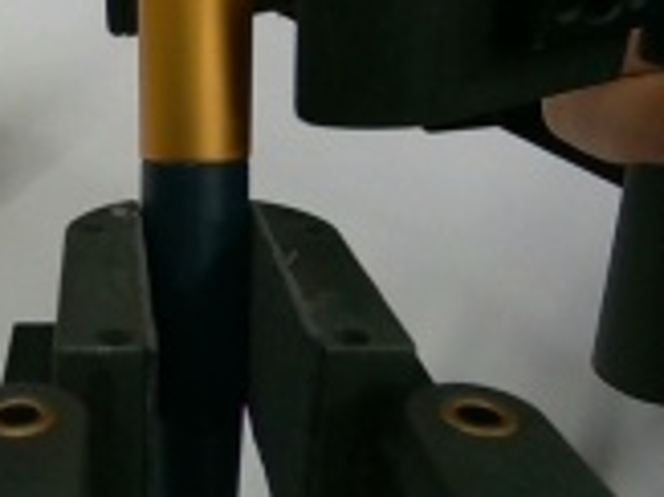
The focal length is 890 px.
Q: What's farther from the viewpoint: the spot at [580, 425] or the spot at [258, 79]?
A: The spot at [258, 79].
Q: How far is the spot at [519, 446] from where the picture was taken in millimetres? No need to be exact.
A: Approximately 67 millimeters.
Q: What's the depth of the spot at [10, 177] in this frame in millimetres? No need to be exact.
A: Approximately 340 millimeters.
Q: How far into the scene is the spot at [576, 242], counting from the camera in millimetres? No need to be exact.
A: Approximately 460 millimeters.
